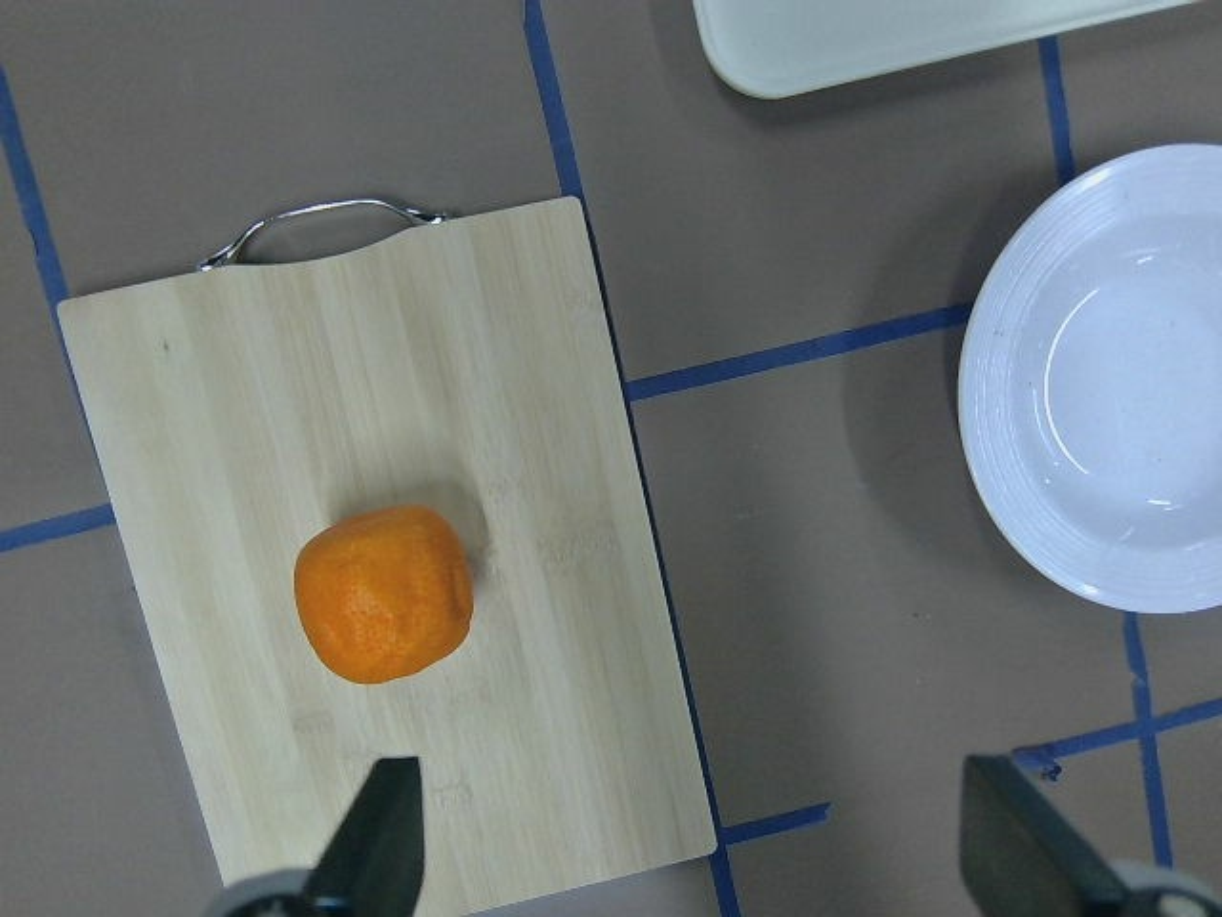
the orange @ (384, 577) real width:
0.070 meters.
point-to-point distance the orange @ (384, 577)–the white round plate @ (1093, 344):
0.356 meters.
depth reading for the orange @ (384, 577):
0.357 meters.
